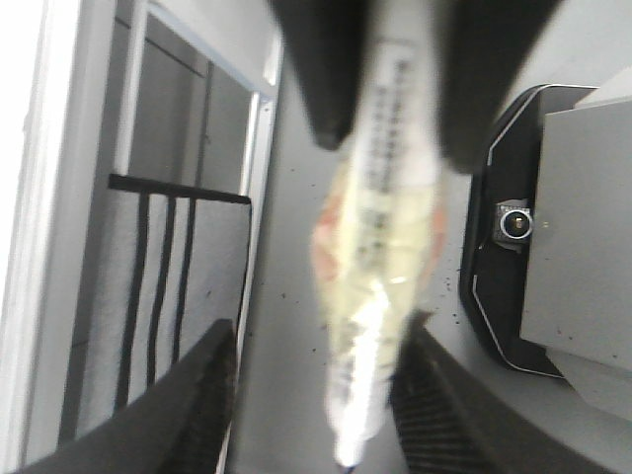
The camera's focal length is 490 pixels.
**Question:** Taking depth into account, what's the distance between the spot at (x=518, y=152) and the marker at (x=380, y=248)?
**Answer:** 33.5 in

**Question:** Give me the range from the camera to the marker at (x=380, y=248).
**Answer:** 3.2 in

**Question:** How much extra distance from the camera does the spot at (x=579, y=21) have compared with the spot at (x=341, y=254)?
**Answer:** 34.2 in

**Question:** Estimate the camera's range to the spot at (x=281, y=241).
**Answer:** 42.2 in

